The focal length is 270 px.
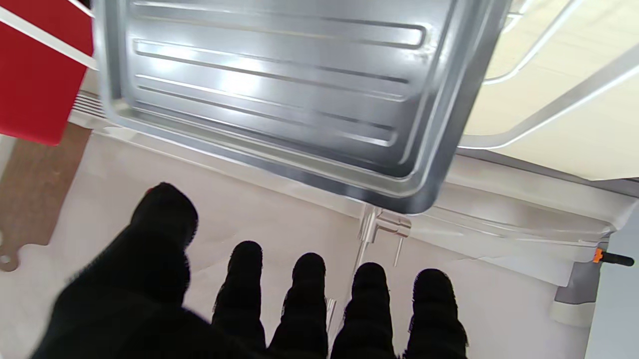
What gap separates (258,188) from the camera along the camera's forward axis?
1.548 ft

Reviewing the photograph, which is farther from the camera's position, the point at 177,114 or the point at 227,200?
the point at 227,200

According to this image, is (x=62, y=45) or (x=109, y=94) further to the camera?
(x=62, y=45)

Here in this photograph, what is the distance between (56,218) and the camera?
477mm

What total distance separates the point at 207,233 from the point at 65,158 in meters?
0.29

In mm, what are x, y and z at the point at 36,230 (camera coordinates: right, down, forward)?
(-474, 79, 473)

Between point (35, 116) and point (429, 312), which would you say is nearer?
point (429, 312)

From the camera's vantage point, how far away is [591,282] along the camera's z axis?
0.42m

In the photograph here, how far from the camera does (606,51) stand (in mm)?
202

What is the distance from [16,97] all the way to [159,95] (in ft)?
0.72

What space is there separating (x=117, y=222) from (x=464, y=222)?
593 millimetres

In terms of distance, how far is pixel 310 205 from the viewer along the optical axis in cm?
46.5

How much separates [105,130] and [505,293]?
2.391 feet

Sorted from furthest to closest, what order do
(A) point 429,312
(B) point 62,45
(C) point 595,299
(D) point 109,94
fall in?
1. (C) point 595,299
2. (B) point 62,45
3. (D) point 109,94
4. (A) point 429,312

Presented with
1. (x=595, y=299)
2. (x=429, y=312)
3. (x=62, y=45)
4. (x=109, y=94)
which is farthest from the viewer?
(x=595, y=299)

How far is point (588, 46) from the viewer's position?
0.20 metres

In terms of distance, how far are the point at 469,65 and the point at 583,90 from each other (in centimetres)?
4.7

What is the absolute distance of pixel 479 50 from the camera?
11.3 centimetres

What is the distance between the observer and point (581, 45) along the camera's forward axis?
0.20 meters

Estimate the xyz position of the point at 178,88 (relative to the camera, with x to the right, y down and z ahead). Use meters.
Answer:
(-0.084, -0.064, 0.179)

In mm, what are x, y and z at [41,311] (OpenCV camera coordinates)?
(-464, 222, 468)

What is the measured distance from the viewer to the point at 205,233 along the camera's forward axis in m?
0.47

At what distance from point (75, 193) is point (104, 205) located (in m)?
0.06
